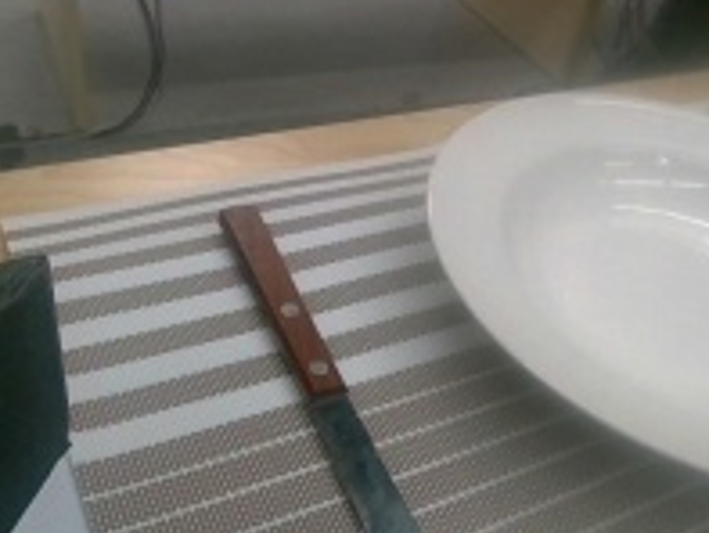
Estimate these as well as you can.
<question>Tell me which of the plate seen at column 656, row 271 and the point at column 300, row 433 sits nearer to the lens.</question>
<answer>The point at column 300, row 433</answer>
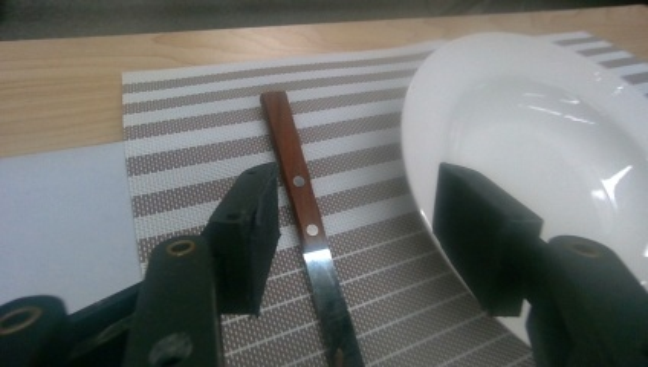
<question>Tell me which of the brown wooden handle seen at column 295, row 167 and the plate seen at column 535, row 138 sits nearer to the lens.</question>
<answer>The brown wooden handle</answer>
